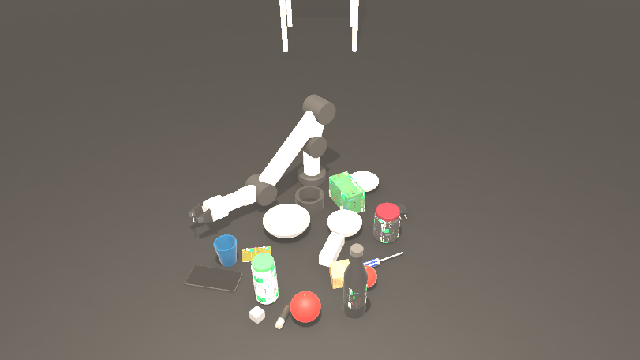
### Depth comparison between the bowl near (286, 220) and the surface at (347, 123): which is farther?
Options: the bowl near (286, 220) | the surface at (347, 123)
the surface at (347, 123)

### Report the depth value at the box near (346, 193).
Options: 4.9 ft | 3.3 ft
4.9 ft

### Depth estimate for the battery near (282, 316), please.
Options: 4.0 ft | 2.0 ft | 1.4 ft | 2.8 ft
4.0 ft

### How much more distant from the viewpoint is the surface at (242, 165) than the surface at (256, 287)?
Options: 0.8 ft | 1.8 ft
1.8 ft

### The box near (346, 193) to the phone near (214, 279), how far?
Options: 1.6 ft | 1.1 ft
1.6 ft

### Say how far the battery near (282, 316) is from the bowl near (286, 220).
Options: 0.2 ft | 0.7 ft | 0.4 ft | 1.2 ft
1.2 ft

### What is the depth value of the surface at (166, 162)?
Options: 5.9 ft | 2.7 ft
5.9 ft

